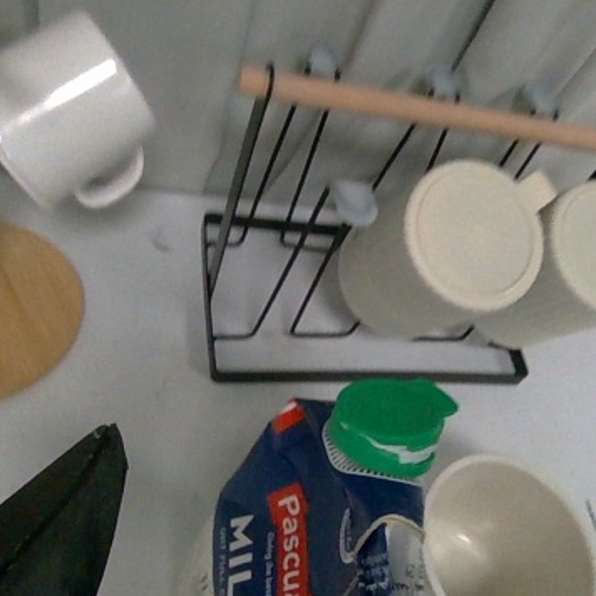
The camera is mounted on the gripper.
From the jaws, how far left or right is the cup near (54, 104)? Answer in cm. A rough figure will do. 12 cm left.
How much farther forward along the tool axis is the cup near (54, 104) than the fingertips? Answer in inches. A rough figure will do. 8 in.
